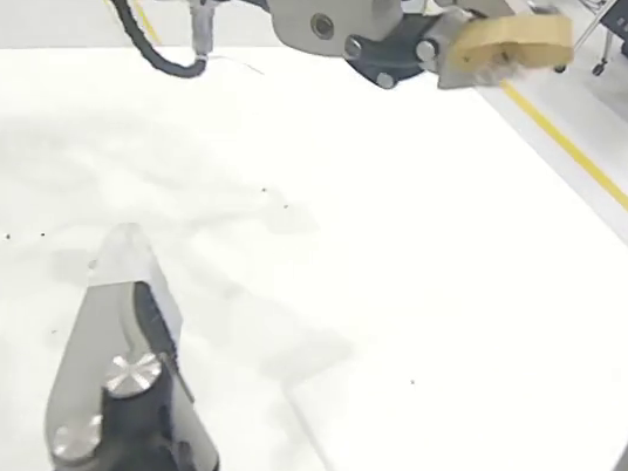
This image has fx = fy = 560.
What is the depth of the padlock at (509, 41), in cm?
22.3
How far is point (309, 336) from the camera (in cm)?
38.3
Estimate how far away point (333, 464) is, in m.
0.32
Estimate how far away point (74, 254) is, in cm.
36.4
